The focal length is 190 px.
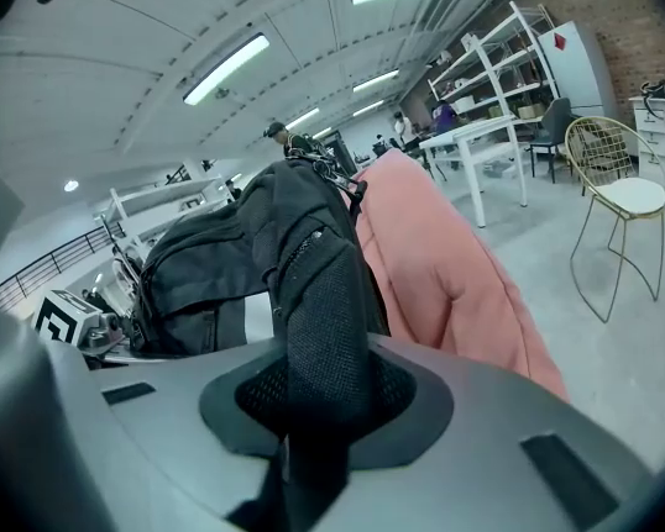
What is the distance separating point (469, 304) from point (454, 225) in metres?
0.126

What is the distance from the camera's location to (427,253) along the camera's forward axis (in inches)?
11.61

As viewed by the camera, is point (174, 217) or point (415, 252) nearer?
point (415, 252)

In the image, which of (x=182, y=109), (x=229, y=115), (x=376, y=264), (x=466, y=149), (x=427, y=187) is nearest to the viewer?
(x=427, y=187)

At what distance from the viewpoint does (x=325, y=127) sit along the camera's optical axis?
497.4 centimetres

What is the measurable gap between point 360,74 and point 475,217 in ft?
15.426

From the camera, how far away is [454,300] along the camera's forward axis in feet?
0.891

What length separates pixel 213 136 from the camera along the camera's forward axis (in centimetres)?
315.4

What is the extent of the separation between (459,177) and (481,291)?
330.9 centimetres

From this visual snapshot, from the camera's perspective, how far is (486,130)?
0.934 m

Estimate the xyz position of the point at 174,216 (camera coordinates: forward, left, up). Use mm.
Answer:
(2018, 2133, 611)

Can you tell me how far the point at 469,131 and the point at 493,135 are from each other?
2.417 metres

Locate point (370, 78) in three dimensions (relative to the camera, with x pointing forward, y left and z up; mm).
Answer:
(3584, -1059, 5108)

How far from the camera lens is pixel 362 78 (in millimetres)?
3494

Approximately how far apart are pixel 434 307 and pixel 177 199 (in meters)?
3.948

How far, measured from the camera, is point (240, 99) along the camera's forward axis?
2.363 m

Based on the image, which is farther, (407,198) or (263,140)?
(263,140)

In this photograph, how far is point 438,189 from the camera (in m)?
0.295

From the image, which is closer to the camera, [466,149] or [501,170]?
[466,149]

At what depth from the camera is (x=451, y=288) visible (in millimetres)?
267

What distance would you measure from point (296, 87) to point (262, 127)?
1.676 m

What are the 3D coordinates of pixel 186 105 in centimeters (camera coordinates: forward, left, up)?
(176.0, 225.4, 235.8)

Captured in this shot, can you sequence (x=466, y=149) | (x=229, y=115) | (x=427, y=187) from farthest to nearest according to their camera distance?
(x=229, y=115) > (x=466, y=149) > (x=427, y=187)
